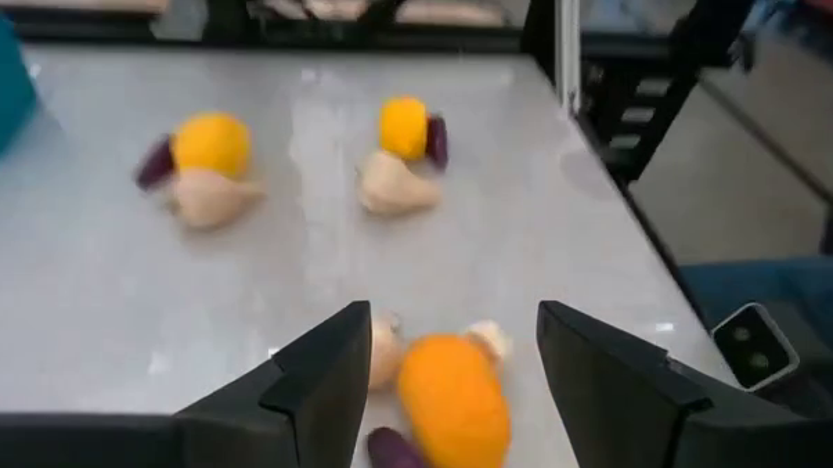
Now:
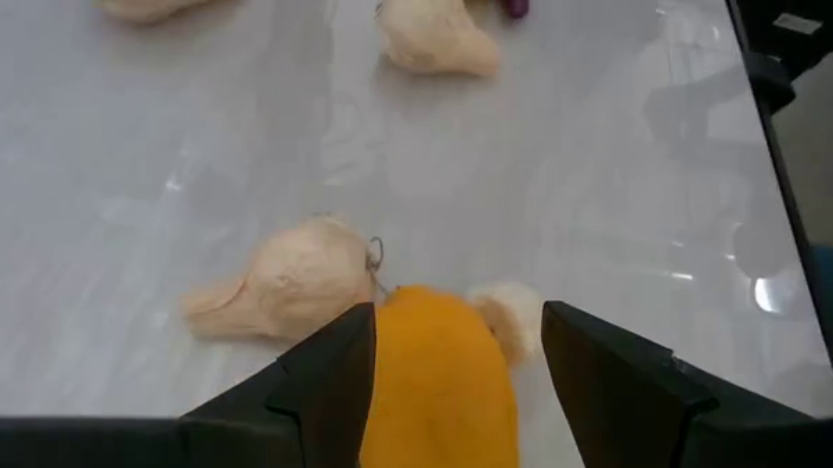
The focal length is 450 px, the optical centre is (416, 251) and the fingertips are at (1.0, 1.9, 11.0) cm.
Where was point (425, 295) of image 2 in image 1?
[431, 339]
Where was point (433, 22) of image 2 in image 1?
[393, 184]
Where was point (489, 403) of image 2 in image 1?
[486, 403]
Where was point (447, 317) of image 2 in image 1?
[448, 351]
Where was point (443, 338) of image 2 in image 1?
[446, 363]
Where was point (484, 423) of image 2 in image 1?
[484, 418]
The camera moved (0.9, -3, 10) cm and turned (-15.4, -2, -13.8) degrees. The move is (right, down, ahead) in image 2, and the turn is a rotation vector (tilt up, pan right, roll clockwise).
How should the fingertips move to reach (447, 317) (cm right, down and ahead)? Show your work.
Same point in image 1: (448, 351)
Lens distortion: small
Corrected for the turn = (448, 351) rotated by (15.4, 2, 13.8) degrees = (453, 236)
Parallax in y = 236 - 317 = -81 px
Pixels from centre = 236 - 251 = -15 px
Depth = (focal length · move down - pixels from centre · move ahead) / parallax = (450 · (-3) - (-15) · 10) / (-81) = (-1350 - (-150)) / (-81) = -1200 / (-81) = 14.8 cm
Right of the camera = (x - centre x) · depth / focal length = (447 - 416) · 14.8 / 450 = 1.0 cm
Down from the camera = (y - centre y) · depth / focal length = (317 - 251) · 14.8 / 450 = 2.2 cm
From the fingertips = (right, down, depth) - fingertips = (1.0, 2.2, 14.8) - (1.0, 1.9, 11.0) = (0.0, 0.3, 3.8) cm
Would closing now pinch that exact spot? no
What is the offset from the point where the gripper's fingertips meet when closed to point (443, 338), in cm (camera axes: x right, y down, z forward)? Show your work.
Same point in image 1: (446, 363)
Lens distortion: small
Corrected for the turn = (446, 363) rotated by (15.4, 2, 13.8) degrees = (448, 247)
Parallax in y = 247 - 338 = -91 px
Pixels from centre = 247 - 251 = -4 px
Depth = (focal length · move down - pixels from centre · move ahead) / parallax = (450 · (-3) - (-4) · 10) / (-91) = (-1350 - (-40)) / (-91) = -1310 / (-91) = 14.4 cm
Right of the camera = (x - centre x) · depth / focal length = (443 - 416) · 14.4 / 450 = 0.9 cm
Down from the camera = (y - centre y) · depth / focal length = (338 - 251) · 14.4 / 450 = 2.8 cm
From the fingertips = (right, down, depth) - fingertips = (0.9, 2.8, 14.4) - (1.0, 1.9, 11.0) = (-0.1, 0.9, 3.4) cm
Would closing now pinch that exact spot? no
